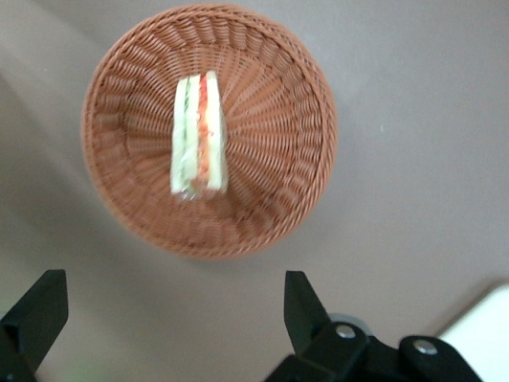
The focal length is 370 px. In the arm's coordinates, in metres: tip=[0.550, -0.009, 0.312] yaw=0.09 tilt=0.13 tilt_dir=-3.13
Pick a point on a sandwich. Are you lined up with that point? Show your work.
Sandwich: pixel (200, 135)
Spot straight below the gripper: (218, 179)
Offset right in the picture ≈ -0.021 m
Offset up in the picture ≈ 0.040 m
Picture right, in the arm's axes = (cos(yaw), sin(yaw)) = (cos(0.09), sin(0.09)) = (0.996, 0.090)
Picture up, in the arm's axes = (-sin(yaw), cos(yaw)) = (-0.090, 0.996)
Move = offset right × picture right + offset up × picture up = -0.021 × (0.996, 0.090) + 0.040 × (-0.090, 0.996) = (-0.025, 0.038) m
New position = tip + move = (0.550, -0.009) + (-0.025, 0.038) = (0.525, 0.029) m
Length of the move = √((-0.025)² + 0.038²) = 0.045 m
Lined up (within 0.02 m)? 0.045 ≥ 0.02, so no
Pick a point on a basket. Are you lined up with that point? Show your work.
Basket: pixel (119, 96)
Spot straight below the gripper: (218, 179)
Offset right in the picture ≈ -0.131 m
Offset up in the picture ≈ 0.082 m
Picture right, in the arm's axes = (cos(yaw), sin(yaw)) = (cos(0.09), sin(0.09)) = (0.996, 0.090)
Picture up, in the arm's axes = (-sin(yaw), cos(yaw)) = (-0.090, 0.996)
Move = offset right × picture right + offset up × picture up = -0.131 × (0.996, 0.090) + 0.082 × (-0.090, 0.996) = (-0.138, 0.070) m
New position = tip + move = (0.550, -0.009) + (-0.138, 0.070) = (0.412, 0.061) m
Length of the move = √((-0.138)² + 0.070²) = 0.155 m
Lined up (within 0.02 m)? 0.155 ≥ 0.02, so no
